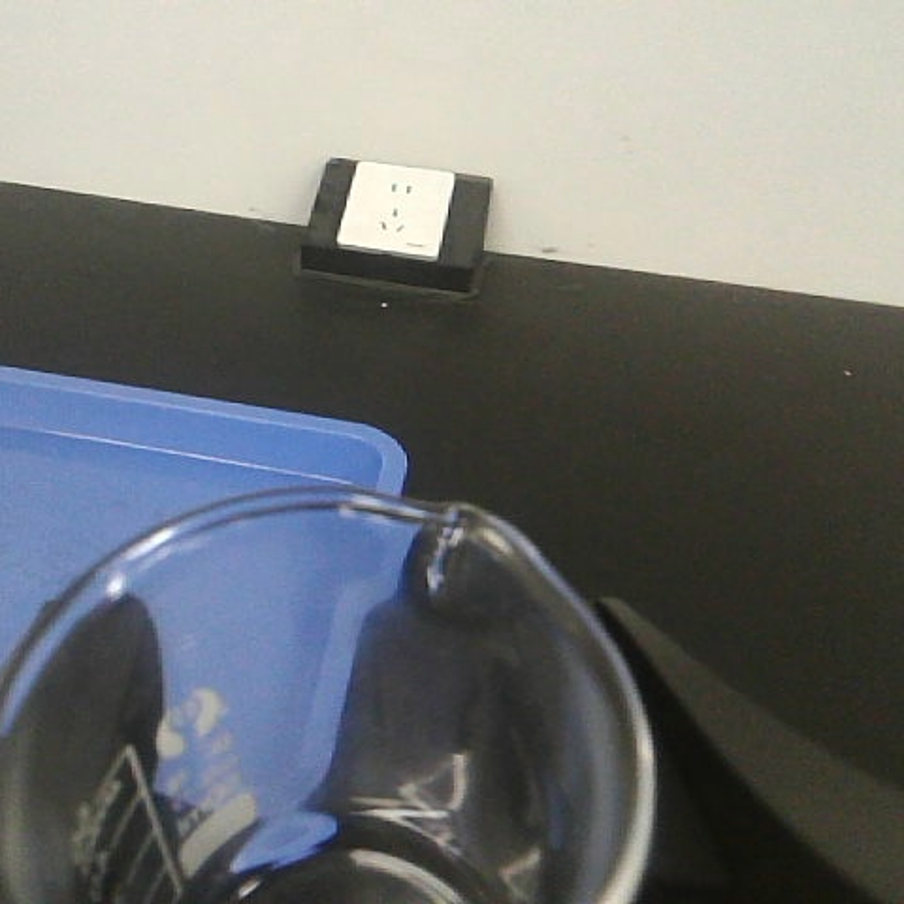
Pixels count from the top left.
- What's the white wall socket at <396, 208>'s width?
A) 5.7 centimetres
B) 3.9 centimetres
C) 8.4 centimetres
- C
